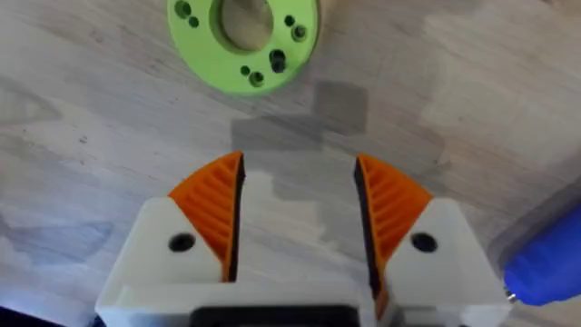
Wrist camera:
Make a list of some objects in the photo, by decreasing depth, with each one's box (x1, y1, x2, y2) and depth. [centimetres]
1. blue cylindrical object: [504, 205, 581, 305]; 25.1 cm
2. green plastic ring: [168, 0, 319, 95]; 20.4 cm

